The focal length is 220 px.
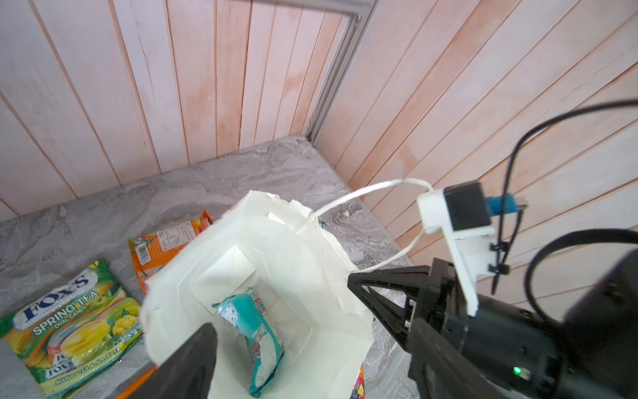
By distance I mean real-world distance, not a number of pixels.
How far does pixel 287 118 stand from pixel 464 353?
63.2cm

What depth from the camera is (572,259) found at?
45.1 centimetres

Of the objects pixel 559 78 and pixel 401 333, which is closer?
pixel 401 333

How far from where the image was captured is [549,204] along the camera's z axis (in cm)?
44.6

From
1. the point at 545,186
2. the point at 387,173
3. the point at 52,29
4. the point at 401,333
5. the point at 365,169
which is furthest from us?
the point at 365,169

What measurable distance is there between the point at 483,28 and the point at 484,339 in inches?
19.98

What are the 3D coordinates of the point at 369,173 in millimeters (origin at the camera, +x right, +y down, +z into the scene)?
(176, -91, 703)

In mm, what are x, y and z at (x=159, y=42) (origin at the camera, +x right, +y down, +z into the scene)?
(-236, -233, 343)

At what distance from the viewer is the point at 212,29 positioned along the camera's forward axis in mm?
376

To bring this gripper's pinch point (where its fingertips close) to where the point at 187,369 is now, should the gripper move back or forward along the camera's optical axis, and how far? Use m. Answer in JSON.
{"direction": "back", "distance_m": 0.024}

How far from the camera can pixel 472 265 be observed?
0.565ft

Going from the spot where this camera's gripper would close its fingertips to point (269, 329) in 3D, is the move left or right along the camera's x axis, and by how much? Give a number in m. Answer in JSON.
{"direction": "left", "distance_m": 0.070}

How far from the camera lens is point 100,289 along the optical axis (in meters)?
0.36

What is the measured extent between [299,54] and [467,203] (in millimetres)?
509

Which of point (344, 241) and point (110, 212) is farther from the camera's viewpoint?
point (344, 241)

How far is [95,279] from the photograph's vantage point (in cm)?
36.5

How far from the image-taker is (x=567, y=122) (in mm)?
391

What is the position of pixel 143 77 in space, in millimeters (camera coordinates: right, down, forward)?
(-275, -192, 360)

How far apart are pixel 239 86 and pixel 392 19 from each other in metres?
0.37

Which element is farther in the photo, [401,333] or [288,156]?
[288,156]

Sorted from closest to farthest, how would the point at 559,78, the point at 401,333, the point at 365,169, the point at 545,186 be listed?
the point at 401,333 < the point at 559,78 < the point at 545,186 < the point at 365,169

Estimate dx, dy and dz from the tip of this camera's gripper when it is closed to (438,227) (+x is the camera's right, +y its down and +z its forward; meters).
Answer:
(0.099, -0.033, 0.083)

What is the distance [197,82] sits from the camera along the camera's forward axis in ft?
1.38

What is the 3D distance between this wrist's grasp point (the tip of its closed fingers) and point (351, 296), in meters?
0.17

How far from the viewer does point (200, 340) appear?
0.08 metres

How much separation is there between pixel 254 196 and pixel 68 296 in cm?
36.1

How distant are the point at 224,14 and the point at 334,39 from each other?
29.0 centimetres
